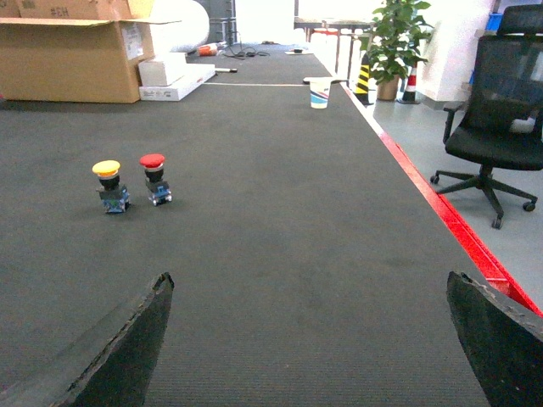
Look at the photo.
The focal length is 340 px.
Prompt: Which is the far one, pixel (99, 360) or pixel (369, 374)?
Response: pixel (369, 374)

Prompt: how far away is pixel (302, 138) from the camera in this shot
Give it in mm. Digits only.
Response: 881

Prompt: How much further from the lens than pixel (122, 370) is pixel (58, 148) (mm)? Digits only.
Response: 723

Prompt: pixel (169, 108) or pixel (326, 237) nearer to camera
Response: pixel (326, 237)

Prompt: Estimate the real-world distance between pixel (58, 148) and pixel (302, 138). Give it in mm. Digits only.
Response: 585

